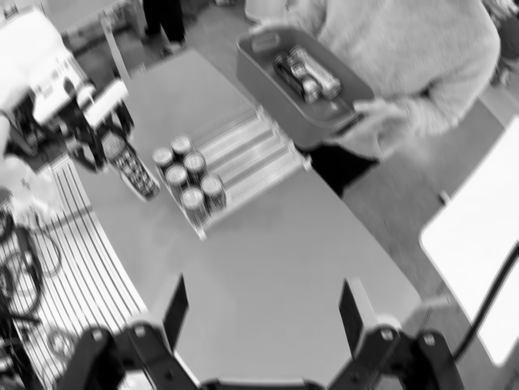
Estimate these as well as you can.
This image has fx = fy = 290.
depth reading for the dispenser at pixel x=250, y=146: 855 millimetres.
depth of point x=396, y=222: 1786 millimetres.
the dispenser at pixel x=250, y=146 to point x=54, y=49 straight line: 612 millimetres.
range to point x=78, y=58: 1687 millimetres.
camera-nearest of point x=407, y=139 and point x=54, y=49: Point x=54, y=49.
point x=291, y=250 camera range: 744 millimetres.
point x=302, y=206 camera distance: 795 millimetres.
